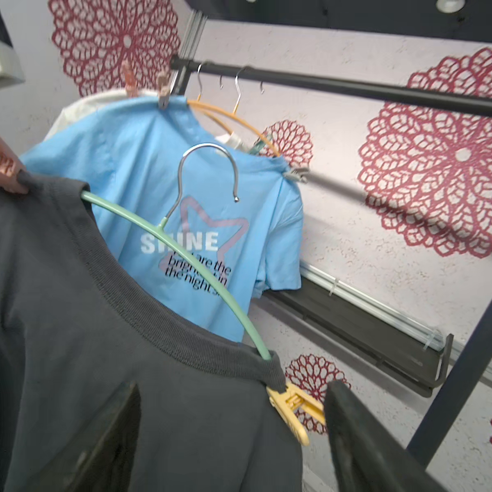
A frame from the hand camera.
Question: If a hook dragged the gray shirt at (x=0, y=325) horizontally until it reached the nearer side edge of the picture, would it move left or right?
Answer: left

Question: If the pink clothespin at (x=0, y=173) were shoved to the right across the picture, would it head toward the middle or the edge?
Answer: the middle

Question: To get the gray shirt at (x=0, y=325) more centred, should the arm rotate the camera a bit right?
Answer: no

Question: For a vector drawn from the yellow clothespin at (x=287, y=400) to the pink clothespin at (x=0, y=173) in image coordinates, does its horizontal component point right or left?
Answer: left

